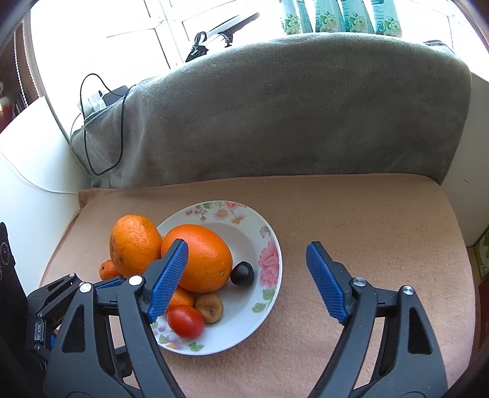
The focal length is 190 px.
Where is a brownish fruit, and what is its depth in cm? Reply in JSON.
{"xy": [209, 307], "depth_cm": 14.2}
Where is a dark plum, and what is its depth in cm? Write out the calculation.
Position in the image: (242, 273)
Endpoints: (232, 269), (254, 280)
Size in the image = sqrt((254 - 232)^2 + (280 - 269)^2) = 25 px
True size ≈ 2.2 cm
Distance from the camera = focal length * true size / size in the image = 190 * 2.2 / 25 = 16.7 cm
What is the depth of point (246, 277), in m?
0.158
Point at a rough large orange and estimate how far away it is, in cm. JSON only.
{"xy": [135, 243], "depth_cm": 14.9}
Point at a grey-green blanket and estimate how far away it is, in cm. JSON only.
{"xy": [275, 116], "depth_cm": 19.1}
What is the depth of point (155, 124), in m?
0.219
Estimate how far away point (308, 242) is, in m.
0.187
